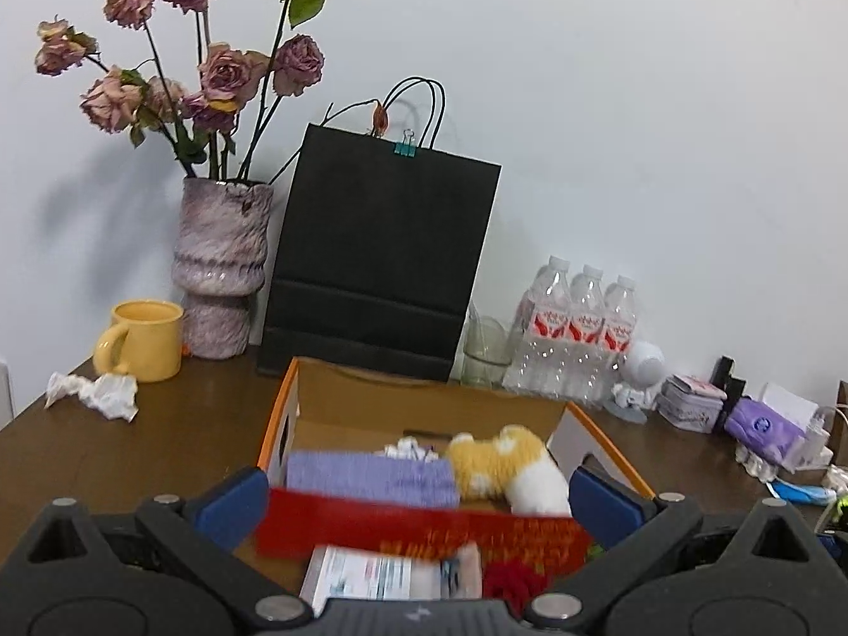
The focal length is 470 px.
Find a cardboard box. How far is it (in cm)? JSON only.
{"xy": [325, 405], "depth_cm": 52.2}
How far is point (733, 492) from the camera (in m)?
0.564
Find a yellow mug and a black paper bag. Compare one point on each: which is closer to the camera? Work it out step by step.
Yellow mug: at (142, 345), depth ≈ 49.0 cm
Black paper bag: at (381, 231), depth ≈ 58.3 cm
Compare the depths: 49.0 < 58.3
Answer: yellow mug
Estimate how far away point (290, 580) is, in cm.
30.0
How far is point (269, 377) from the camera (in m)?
0.606
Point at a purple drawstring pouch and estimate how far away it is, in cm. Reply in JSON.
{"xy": [764, 431], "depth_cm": 62.1}
